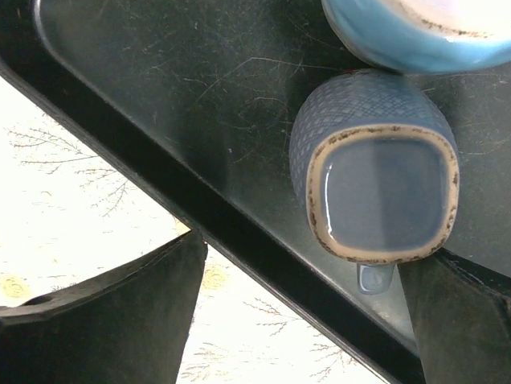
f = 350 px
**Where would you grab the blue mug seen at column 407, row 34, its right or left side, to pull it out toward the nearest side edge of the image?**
Right

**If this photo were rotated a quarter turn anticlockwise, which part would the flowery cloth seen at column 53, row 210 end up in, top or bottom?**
Bottom

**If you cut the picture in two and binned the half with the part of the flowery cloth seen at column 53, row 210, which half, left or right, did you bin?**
Left

